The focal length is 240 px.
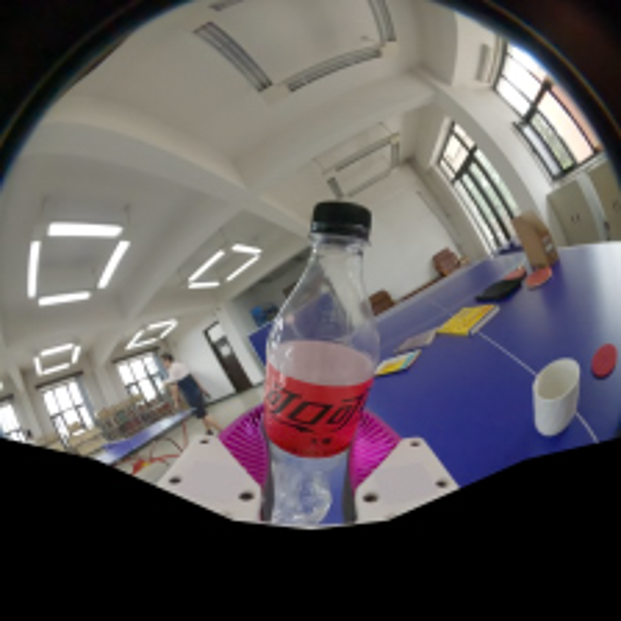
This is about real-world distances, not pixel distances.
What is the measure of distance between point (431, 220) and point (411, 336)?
236.50 inches

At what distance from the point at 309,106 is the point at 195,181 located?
6.258ft

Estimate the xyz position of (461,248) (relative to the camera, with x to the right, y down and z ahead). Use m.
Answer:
(4.195, -1.716, 5.650)

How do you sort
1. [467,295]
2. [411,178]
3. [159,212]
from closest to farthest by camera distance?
[467,295]
[159,212]
[411,178]

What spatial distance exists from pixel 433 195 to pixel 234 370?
29.116ft

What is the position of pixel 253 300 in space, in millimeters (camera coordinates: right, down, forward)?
(-2318, -362, 9644)

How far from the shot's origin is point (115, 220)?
7.926ft

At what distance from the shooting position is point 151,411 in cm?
633.0

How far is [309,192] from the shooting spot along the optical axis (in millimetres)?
5206

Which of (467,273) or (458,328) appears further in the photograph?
(467,273)

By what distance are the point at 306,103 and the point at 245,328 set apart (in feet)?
23.859

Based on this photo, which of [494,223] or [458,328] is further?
[494,223]

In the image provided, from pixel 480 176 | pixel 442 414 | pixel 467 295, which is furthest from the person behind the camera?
pixel 480 176

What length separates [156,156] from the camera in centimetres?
153.2

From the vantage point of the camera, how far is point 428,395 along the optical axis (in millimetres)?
563

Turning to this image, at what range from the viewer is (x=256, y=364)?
788.5cm

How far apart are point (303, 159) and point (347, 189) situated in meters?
3.298

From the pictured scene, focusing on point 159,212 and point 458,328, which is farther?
point 159,212

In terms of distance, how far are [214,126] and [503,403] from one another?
3.420 meters

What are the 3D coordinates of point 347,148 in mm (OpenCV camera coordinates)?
(742, -3240, 4042)

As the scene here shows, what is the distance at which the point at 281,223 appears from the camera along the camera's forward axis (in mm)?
4556

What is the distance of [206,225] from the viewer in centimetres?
332.6

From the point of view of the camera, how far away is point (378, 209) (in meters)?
6.156
